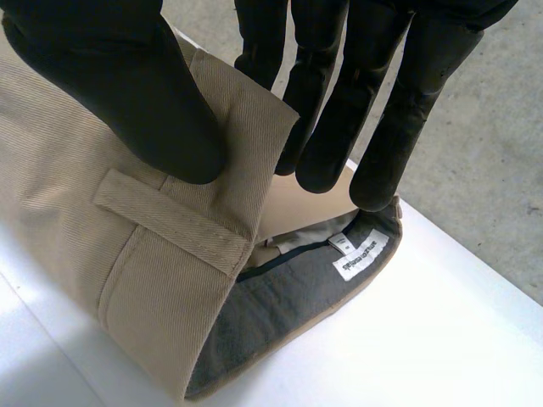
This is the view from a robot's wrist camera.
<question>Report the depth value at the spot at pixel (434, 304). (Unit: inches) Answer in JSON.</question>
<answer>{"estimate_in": 14.1}</answer>
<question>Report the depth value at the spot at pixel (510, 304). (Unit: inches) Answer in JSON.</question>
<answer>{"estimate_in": 18.1}</answer>
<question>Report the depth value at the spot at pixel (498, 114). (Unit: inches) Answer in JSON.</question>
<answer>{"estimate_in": 19.3}</answer>
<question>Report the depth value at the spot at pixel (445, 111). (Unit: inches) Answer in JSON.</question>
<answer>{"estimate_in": 20.5}</answer>
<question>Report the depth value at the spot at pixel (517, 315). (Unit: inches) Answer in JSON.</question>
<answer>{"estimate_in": 17.5}</answer>
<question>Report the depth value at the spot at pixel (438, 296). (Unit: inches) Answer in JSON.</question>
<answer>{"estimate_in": 14.8}</answer>
